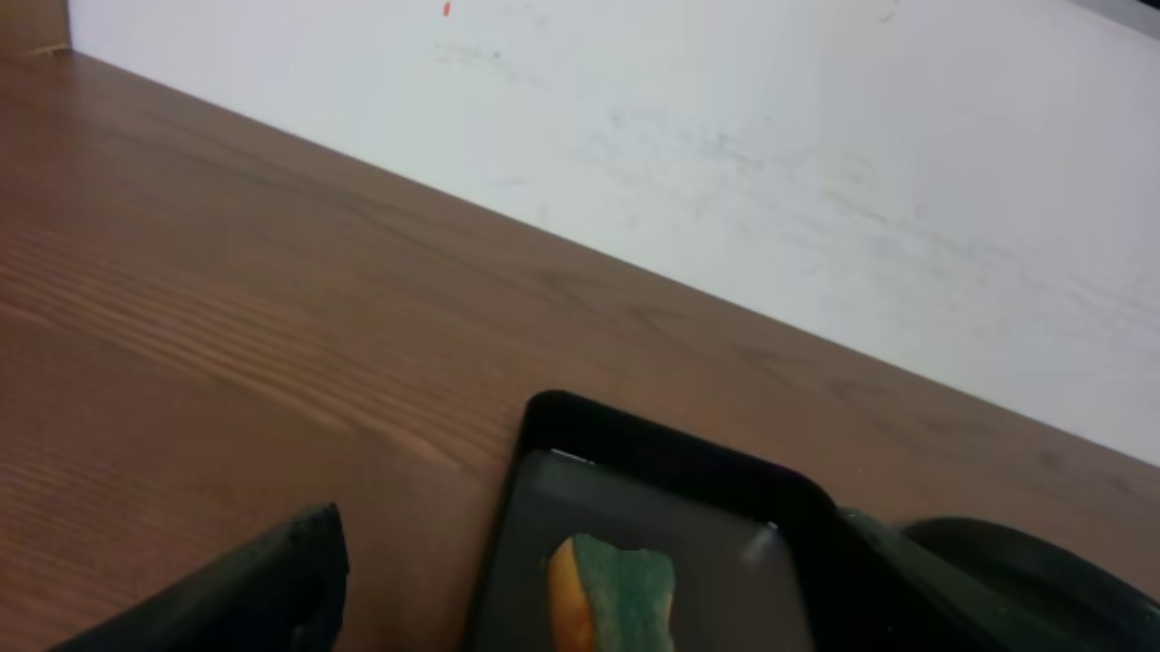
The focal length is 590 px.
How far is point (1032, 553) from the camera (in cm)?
41.3
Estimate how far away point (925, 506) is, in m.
0.437
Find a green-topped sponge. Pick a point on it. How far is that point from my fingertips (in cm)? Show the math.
Where the fingertips would meet: pixel (578, 534), depth ≈ 9.5 cm
Green-topped sponge: pixel (609, 585), depth ≈ 24.5 cm
Ahead = object depth - fingertip depth = 24.5 - 9.5 = 15.0 cm
Right of the fingertips ≈ 1.2 cm
Down from the fingertips ≈ 7.5 cm
Total distance = sqrt(ahead^2 + right^2 + down^2) = sqrt(15.0^2 + 1.2^2 + 7.5^2) = 16.8 cm
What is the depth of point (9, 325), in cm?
28.4
